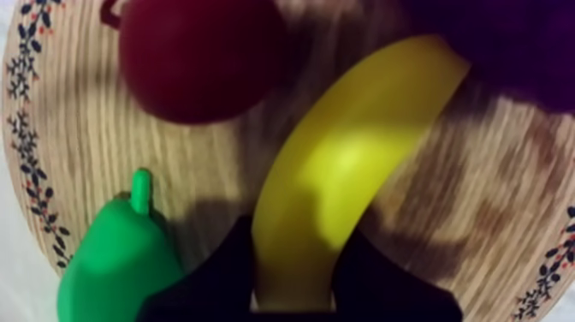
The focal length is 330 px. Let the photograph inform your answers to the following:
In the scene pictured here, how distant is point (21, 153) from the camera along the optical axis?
135mm

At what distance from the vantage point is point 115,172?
14.0 centimetres

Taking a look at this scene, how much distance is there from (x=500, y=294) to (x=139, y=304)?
17.5 cm

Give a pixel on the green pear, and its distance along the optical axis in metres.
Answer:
(115,258), 0.115 metres

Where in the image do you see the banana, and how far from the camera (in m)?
(342, 163), 0.086 m

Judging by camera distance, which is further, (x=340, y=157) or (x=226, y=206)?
(x=226, y=206)

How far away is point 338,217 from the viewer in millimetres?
92

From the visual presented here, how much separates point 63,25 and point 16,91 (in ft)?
0.153

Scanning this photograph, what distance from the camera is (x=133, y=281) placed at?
113 millimetres

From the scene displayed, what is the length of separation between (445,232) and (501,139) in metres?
0.049

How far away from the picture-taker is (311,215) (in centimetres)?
9.2

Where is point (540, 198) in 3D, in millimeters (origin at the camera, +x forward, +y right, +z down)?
(123, 120, 17)

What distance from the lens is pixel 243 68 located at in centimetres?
8.1

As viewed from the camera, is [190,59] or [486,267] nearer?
[190,59]

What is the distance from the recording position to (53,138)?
132 mm

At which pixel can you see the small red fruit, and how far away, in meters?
(202, 56), 0.075 meters

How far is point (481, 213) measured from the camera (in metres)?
0.132

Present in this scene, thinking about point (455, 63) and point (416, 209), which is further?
point (416, 209)

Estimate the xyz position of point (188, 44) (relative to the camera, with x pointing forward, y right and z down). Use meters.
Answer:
(0.073, -0.023, -0.028)

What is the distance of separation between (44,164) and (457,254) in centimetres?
21.3
